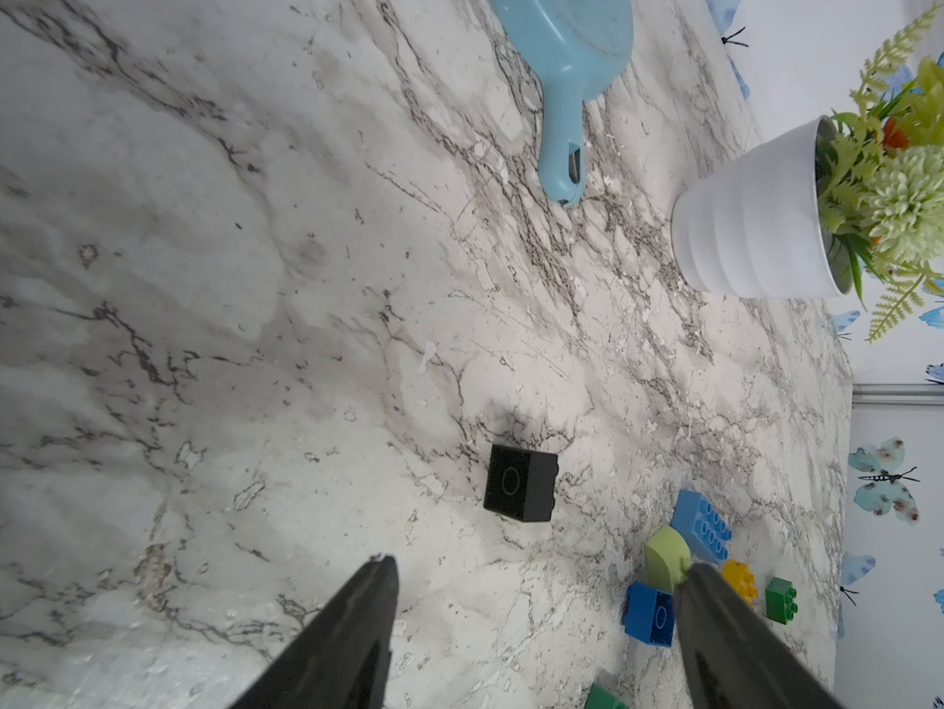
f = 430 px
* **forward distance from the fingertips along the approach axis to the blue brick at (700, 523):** 7 in.
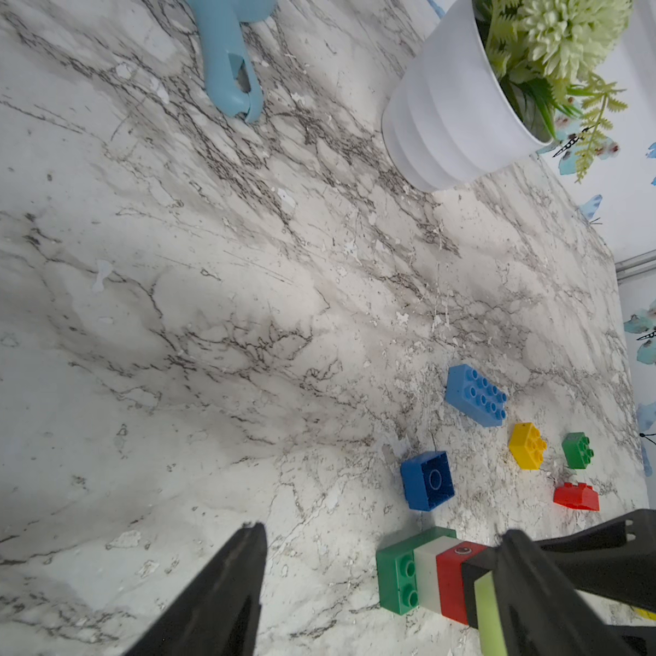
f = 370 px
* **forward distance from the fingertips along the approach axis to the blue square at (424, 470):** 5 in.
